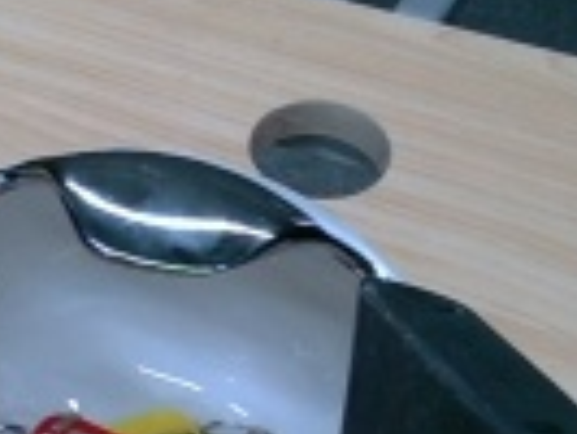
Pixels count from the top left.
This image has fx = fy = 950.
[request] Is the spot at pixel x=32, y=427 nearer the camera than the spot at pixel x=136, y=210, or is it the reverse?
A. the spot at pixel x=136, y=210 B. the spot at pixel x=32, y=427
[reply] A. the spot at pixel x=136, y=210
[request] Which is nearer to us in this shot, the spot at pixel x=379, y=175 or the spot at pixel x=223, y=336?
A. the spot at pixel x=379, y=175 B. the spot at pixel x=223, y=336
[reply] B. the spot at pixel x=223, y=336
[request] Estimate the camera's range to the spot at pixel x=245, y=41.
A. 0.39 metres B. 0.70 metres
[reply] A. 0.39 metres
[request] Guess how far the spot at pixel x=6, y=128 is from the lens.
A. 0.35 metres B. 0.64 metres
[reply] A. 0.35 metres
